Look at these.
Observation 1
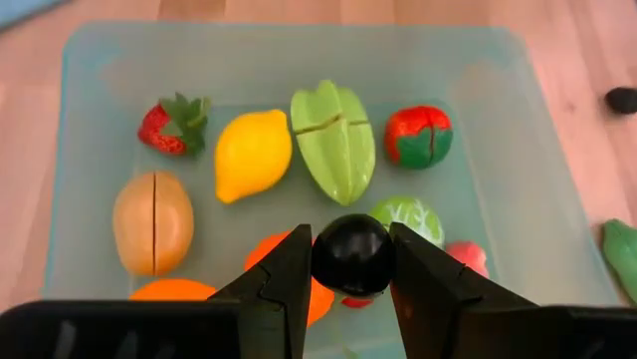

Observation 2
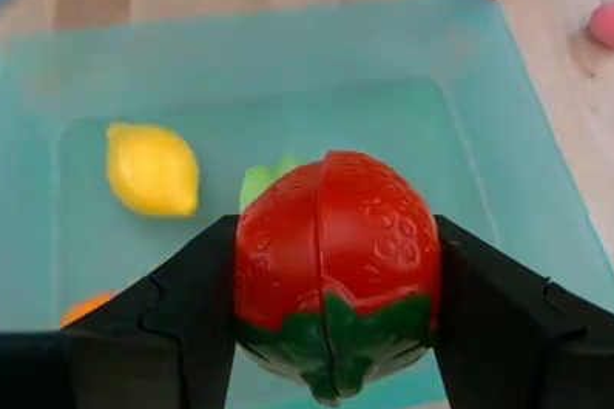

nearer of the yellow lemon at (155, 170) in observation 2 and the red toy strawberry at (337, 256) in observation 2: The red toy strawberry.
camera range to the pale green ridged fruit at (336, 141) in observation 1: 191 millimeters.
